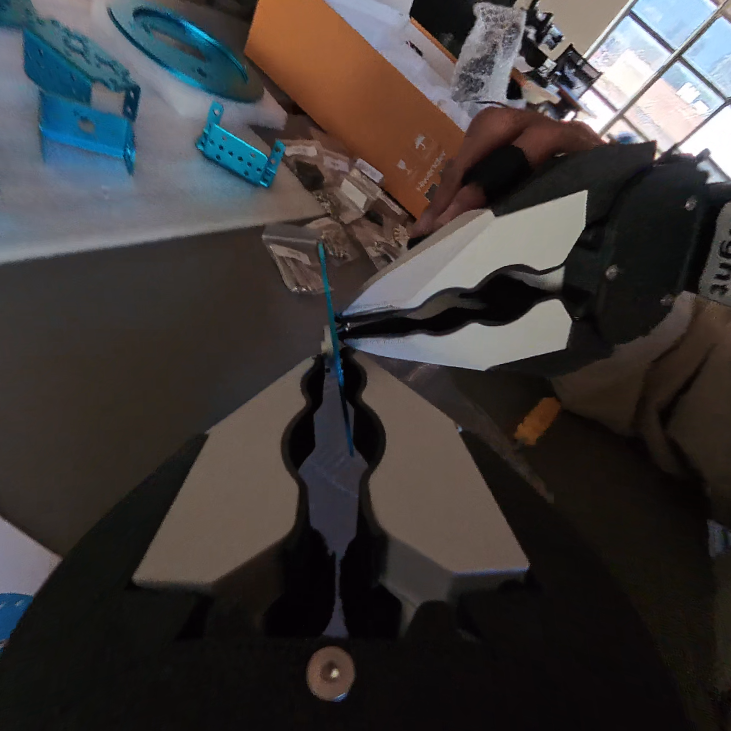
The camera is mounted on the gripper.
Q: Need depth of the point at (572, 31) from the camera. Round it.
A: Around 524 cm.
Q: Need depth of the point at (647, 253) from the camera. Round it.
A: Around 18 cm.
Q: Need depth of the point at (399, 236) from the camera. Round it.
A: Around 39 cm.
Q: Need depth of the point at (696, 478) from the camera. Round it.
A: Around 42 cm.
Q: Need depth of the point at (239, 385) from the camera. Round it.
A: Around 20 cm.
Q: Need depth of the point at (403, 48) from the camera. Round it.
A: Around 60 cm.
